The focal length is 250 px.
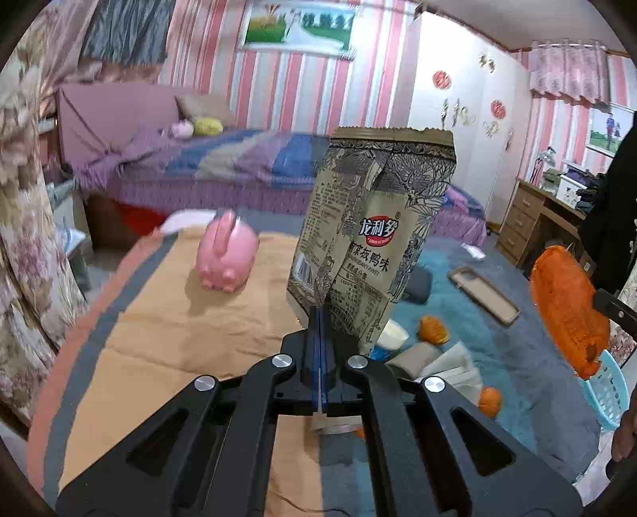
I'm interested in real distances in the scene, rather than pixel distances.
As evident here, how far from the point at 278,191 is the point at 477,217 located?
2.799ft

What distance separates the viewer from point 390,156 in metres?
0.103

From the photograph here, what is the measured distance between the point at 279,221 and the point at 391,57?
110.90 inches

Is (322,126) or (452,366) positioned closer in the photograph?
(452,366)

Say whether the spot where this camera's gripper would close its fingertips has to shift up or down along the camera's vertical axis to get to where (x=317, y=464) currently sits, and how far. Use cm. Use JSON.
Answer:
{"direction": "down", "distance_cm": 12.8}

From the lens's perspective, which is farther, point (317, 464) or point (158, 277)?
point (158, 277)

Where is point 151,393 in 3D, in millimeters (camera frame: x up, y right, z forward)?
(-124, -148, 154)

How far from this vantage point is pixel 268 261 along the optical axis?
353 mm

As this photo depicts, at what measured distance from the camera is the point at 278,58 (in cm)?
205.7

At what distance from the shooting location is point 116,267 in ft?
3.014

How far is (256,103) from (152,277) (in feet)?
8.918

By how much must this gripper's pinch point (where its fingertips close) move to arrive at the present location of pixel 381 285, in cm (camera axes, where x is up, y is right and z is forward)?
(2.1, 2.6, -3.1)

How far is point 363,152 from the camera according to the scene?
0.117 meters

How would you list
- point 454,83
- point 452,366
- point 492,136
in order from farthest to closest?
point 492,136 > point 454,83 > point 452,366

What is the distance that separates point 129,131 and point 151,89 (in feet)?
1.769

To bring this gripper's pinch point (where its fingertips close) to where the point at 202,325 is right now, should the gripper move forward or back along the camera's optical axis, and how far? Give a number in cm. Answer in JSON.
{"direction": "forward", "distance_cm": 10.6}

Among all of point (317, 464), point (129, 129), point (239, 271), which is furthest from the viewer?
point (129, 129)

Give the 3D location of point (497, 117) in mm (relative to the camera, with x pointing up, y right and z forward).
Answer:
(1445, 1910, 1792)

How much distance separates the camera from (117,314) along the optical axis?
0.207 m

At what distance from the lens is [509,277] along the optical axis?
41.2 centimetres

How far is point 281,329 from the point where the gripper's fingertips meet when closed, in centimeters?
14.1

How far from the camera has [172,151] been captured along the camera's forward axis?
0.959 m

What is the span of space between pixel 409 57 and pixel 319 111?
119.6 centimetres

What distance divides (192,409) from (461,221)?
1.100 meters

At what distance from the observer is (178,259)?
0.320m

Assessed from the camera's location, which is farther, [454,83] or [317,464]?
[454,83]

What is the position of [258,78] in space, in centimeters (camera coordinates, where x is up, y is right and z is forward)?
(194.8, -66.9, 217.5)
